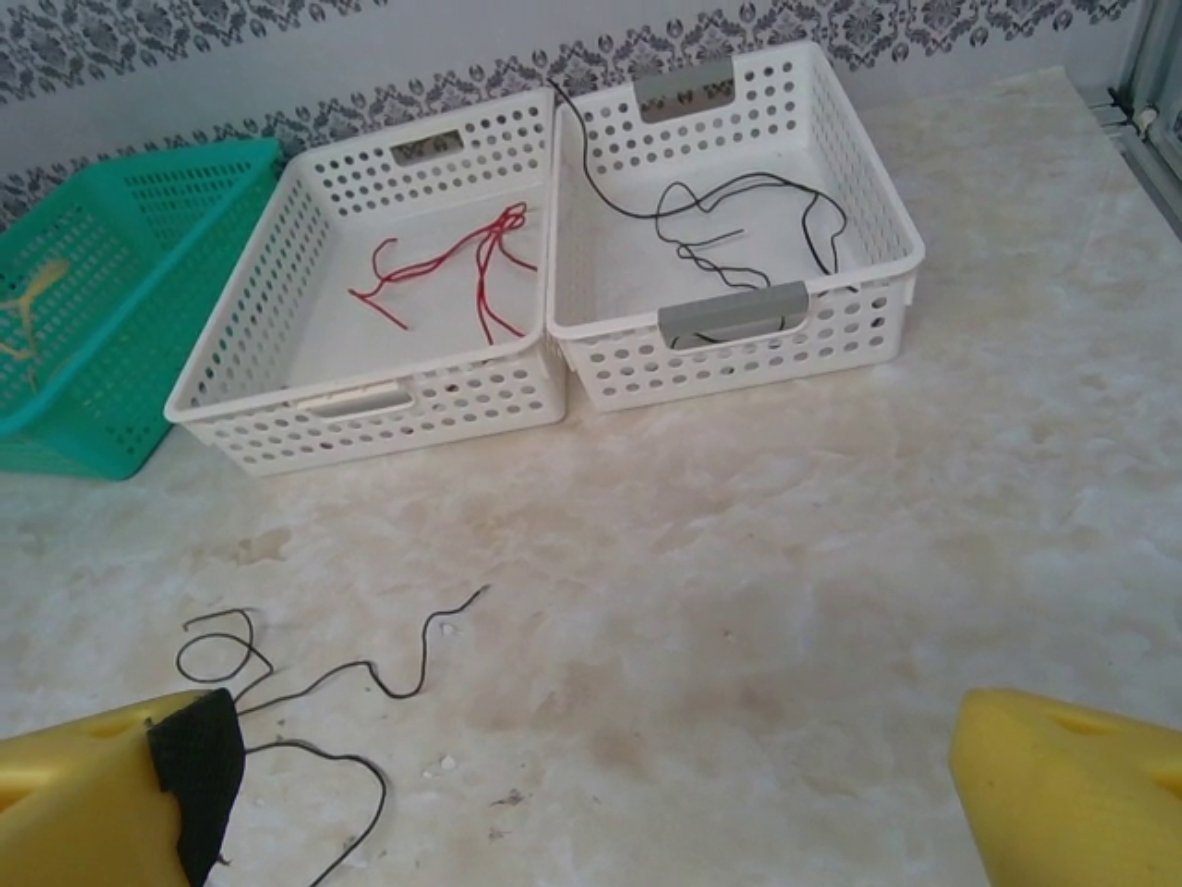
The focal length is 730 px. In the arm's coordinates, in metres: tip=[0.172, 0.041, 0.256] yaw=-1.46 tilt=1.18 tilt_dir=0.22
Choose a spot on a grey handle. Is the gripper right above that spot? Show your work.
Grey handle: pixel (732, 313)
Spot straight below the gripper: below the picture
Gap right in the picture ≈ 0.036 m
Gap up in the picture ≈ 0.279 m
Picture right, in the arm's axes = (cos(yaw), sin(yaw)) = (cos(-1.46), sin(-1.46)) = (0.111, -0.994)
Picture up, in the arm's axes = (-sin(yaw), cos(yaw)) = (0.994, 0.111)
Move = gap right × picture right + gap up × picture up = 0.036 × (0.111, -0.994) + 0.279 × (0.994, 0.111) = (0.281, -0.005) m
Goal = tip + move = (0.172, 0.041) + (0.281, -0.005) = (0.453, 0.036) m
Length of the move = √(0.281² + (-0.005)²) = 0.281 m
Lined up (within 0.02 m)? 0.281 ≥ 0.02, so no
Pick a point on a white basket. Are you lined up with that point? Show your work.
White basket: pixel (375, 401)
Spot straight below the gripper: below the picture
Gap right in the picture ≈ -0.184 m
Gap up in the picture ≈ 0.284 m
Picture right, in the arm's axes = (cos(yaw), sin(yaw)) = (cos(-1.46), sin(-1.46)) = (0.111, -0.994)
Picture up, in the arm's axes = (-sin(yaw), cos(yaw)) = (0.994, 0.111)
Move = gap right × picture right + gap up × picture up = -0.184 × (0.111, -0.994) + 0.284 × (0.994, 0.111) = (0.262, 0.214) m
Goal = tip + move = (0.172, 0.041) + (0.262, 0.214) = (0.434, 0.255) m
Length of the move = √(0.262² + 0.214²) = 0.338 m
Lined up (within 0.02 m)? 0.338 ≥ 0.02, so no
